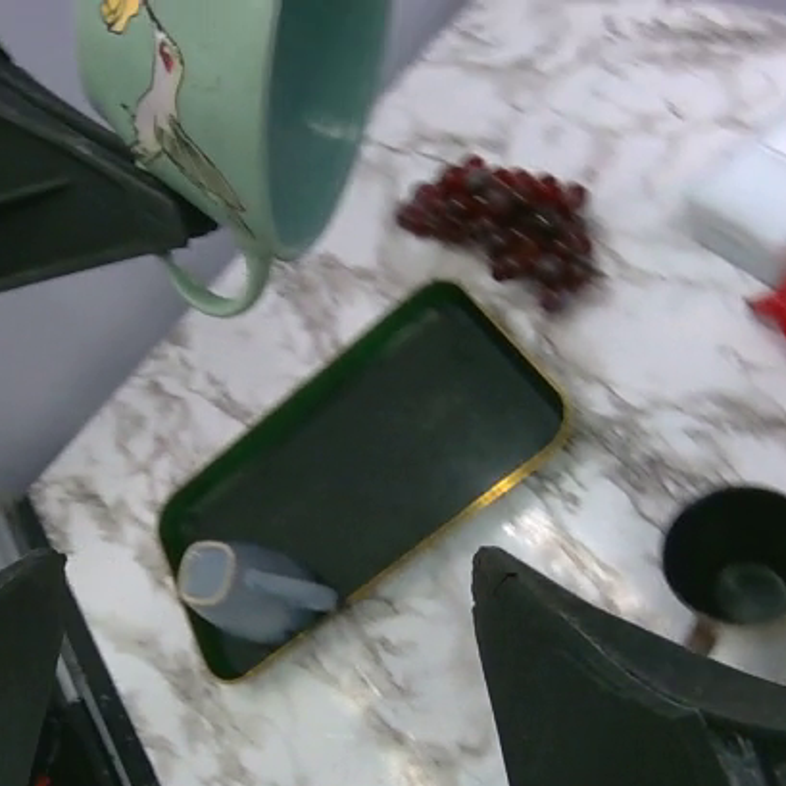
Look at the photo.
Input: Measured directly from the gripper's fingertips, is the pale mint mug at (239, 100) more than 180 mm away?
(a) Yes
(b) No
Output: b
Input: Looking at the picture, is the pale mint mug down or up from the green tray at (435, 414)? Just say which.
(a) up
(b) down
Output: a
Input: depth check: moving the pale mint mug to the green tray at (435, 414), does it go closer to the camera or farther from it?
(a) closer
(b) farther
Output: b
